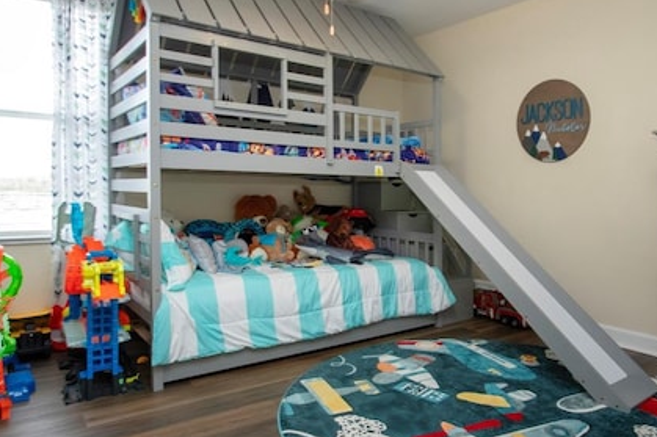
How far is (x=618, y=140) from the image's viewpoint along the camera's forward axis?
3427 mm

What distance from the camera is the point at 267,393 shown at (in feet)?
8.86

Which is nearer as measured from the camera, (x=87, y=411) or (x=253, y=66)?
(x=87, y=411)

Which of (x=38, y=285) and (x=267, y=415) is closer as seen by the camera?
(x=267, y=415)

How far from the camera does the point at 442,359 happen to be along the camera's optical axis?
10.2 feet

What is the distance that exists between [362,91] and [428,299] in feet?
7.90

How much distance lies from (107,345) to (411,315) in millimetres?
2060

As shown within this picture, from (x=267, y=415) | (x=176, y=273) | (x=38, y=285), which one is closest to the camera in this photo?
(x=267, y=415)

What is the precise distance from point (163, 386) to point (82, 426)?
51 cm

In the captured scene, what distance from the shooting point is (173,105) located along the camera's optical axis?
2911 mm

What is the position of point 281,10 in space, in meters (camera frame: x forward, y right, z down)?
(3.54, -0.31, -1.44)

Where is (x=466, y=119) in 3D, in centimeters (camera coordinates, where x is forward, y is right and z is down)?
(457, 128, -91)

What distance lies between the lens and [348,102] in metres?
4.99

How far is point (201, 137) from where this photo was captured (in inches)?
117

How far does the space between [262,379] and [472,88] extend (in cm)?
313

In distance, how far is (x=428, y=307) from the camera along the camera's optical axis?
3.74m

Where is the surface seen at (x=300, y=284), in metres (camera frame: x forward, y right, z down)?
(3.21, -0.17, 0.42)

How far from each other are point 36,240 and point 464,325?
3186mm

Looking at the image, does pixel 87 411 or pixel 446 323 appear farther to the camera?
pixel 446 323

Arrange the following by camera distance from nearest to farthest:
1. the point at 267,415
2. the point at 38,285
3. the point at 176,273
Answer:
the point at 267,415 < the point at 176,273 < the point at 38,285

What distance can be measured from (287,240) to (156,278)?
1.25 m

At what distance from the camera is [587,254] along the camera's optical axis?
12.0ft

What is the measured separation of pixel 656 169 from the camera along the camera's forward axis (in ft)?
10.5
